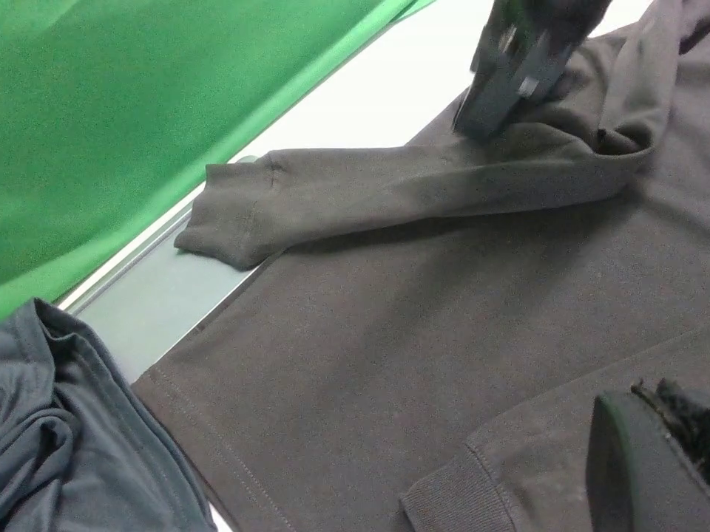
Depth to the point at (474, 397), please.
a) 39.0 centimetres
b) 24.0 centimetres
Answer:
a
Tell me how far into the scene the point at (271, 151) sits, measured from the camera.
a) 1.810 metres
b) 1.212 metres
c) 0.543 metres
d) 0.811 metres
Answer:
c
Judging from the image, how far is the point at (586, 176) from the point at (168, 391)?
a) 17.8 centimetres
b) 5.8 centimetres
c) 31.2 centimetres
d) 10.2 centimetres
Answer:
c
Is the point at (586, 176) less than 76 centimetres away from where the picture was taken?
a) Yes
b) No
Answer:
a
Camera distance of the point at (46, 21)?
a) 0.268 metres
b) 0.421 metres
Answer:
b
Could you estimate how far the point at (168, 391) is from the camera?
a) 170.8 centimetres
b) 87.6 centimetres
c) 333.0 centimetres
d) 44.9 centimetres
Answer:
d
